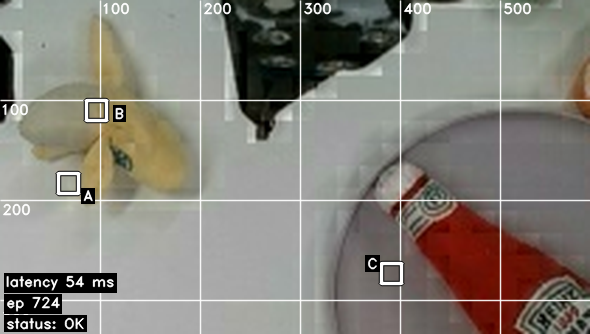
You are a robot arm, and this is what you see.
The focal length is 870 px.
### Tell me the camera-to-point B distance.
Roughly 0.560 metres.

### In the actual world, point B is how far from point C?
Roughly 0.216 metres.

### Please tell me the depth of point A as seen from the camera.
Roughly 0.568 metres.

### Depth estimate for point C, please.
Roughly 0.548 metres.

